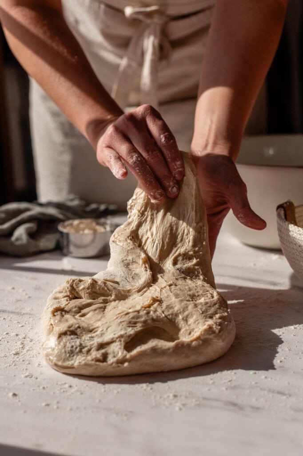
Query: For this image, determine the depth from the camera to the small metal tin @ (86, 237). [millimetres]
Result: I'd say 1200 millimetres.
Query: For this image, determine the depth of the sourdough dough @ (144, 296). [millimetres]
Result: I'd say 940 millimetres.
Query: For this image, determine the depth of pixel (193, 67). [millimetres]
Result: I'd say 1381 millimetres.
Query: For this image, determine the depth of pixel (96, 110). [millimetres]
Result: I'd say 1124 millimetres.
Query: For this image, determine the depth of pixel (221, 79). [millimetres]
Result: I'd say 1129 millimetres.
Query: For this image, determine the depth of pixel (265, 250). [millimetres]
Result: I'd say 1222 millimetres.
